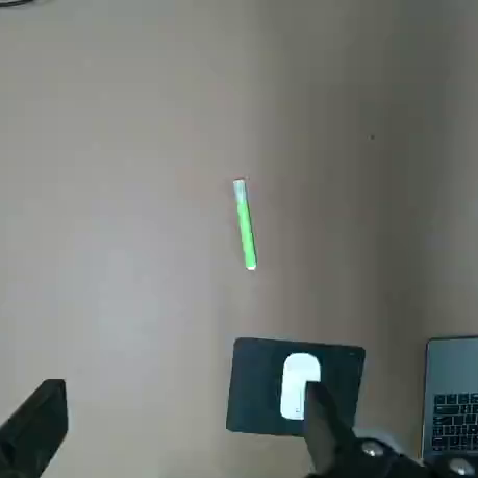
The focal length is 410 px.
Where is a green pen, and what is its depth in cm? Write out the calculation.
Location: (240, 184)
Edges: (238, 180), (252, 269)
Size in pixels = √((252 − 238)² + (269 − 180)²) = 90 px
Actual size ≈ 13.4 cm
Depth = focal length × actual size / size in pixels = 410 × 13.4 / 90 = 61.0 cm
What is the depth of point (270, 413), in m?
0.652
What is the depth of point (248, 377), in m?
0.642
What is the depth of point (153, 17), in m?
0.558
